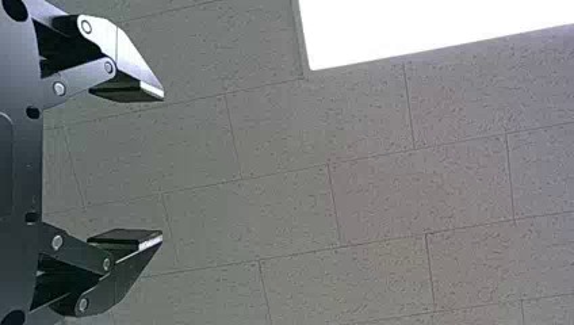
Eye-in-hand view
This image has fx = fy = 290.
i need the depth for the lit ceiling panel at (x=432, y=31)
92.4 centimeters

camera to the spot at pixel (x=244, y=56) distance pls
95.6 centimeters

How far from the camera would you say the spot at pixel (x=548, y=83) is?
92.7 centimeters

If you measured straight from the spot at pixel (x=348, y=306) to the lit ceiling panel at (x=432, y=31) with a ruler, what would you get?
97.5 centimeters

The spot at pixel (x=92, y=218) is how far from the camera?
104.6 centimeters

